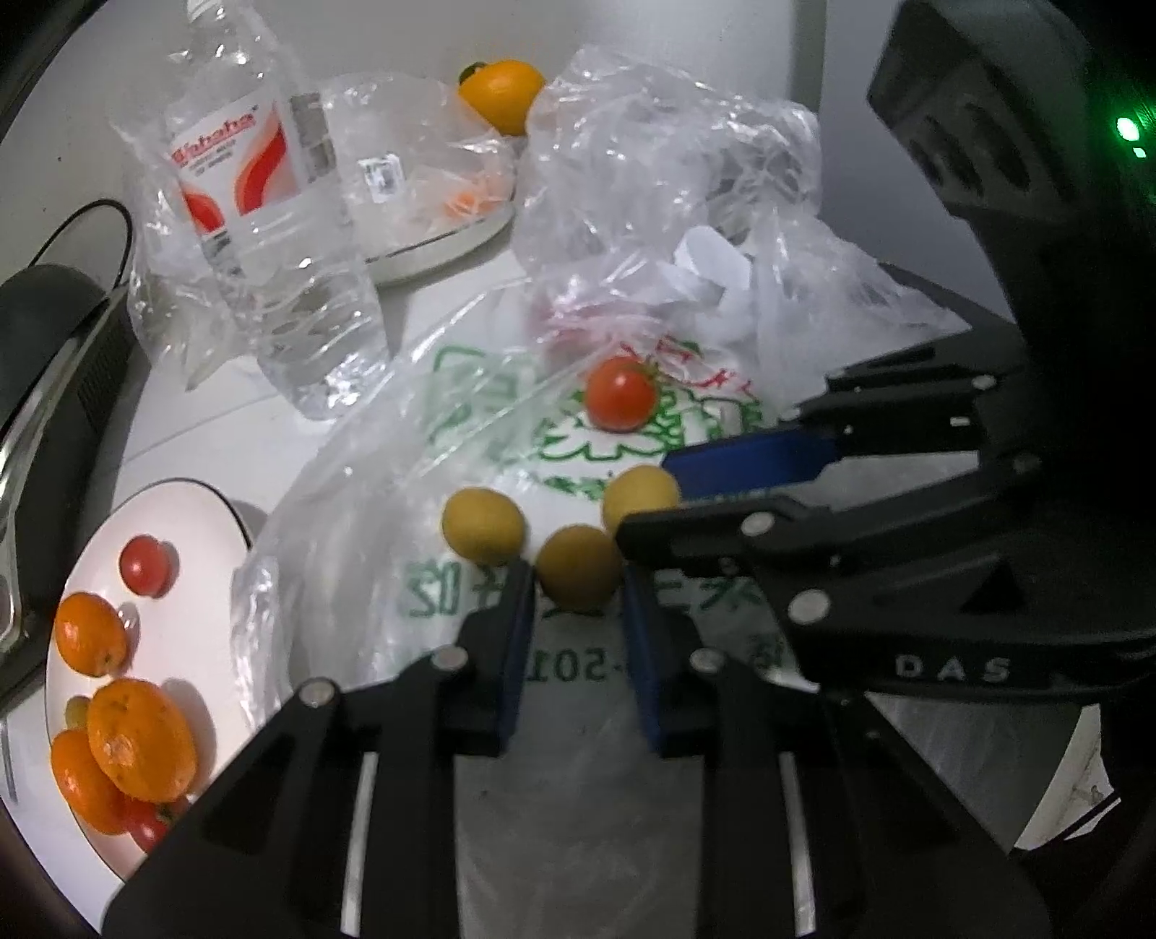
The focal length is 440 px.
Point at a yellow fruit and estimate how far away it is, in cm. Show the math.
Pixel: (644, 487)
Opposite edges: (602, 512), (674, 477)
Apparent size = √((674 − 602)² + (512 − 477)²) = 80 px
True size ≈ 2.5 cm
Depth = focal length × true size ÷ apparent size = 440 × 2.5 ÷ 80 = 13.8 cm
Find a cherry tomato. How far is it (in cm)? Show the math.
Pixel: (620, 386)
Opposite edges: (621, 355), (621, 432)
Apparent size = 432 − 355 = 77 px
True size ≈ 2.9 cm
Depth = focal length × true size ÷ apparent size = 440 × 2.9 ÷ 77 = 16.6 cm
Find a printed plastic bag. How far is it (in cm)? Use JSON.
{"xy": [636, 154], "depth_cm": 14.8}
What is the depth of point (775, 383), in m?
0.168
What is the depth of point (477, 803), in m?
0.095
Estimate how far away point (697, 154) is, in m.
0.149
